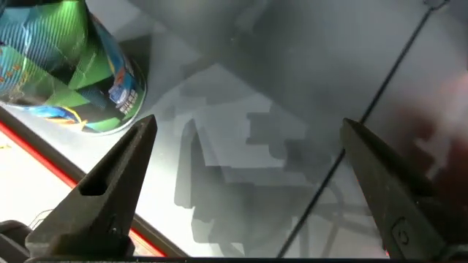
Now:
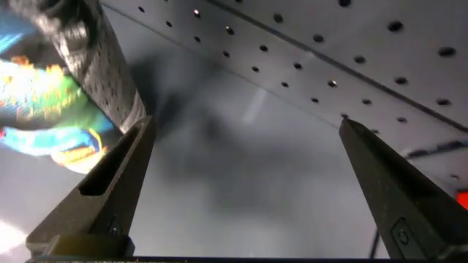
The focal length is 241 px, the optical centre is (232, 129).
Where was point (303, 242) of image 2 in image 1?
[345, 59]
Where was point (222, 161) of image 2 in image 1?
out of view
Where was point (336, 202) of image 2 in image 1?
[378, 38]
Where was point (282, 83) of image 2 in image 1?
out of view
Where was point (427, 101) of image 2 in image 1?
out of view
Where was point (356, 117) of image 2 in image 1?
out of view
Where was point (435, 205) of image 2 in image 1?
on the gripper
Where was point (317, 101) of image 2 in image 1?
out of view
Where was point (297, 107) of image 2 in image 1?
out of view
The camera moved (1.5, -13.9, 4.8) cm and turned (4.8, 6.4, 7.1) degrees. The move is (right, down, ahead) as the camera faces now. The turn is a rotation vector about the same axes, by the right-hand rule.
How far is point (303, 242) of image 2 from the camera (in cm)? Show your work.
Match in image 1: (345, 59)
Lens distortion: small
With the camera's turn undone = (345, 59) rotated by (-4.8, -6.4, -7.1) degrees = (304, 72)
Parallax in y = 72 - 242 = -170 px
Pixels from centre = 72 - 129 = -57 px
Depth = (focal length · move down - pixels from centre · move ahead) / parallax = (241 · (-13.9) - (-57) · 4.8) / (-170) = (-3349.9 - (-273.6)) / (-170) = -3076.3 / (-170) = 18.1 cm
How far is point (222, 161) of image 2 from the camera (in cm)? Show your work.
Match in image 1: out of view, so can't triangulate
Depth ≈ 19.1 cm
